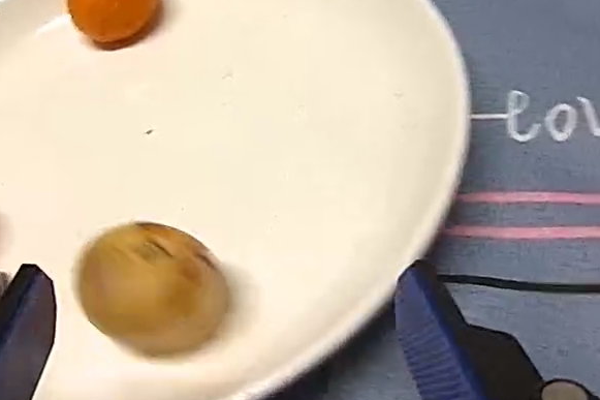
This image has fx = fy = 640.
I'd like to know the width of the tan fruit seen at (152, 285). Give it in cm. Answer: 3.9 cm.
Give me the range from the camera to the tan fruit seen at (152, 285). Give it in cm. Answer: 16.6 cm.
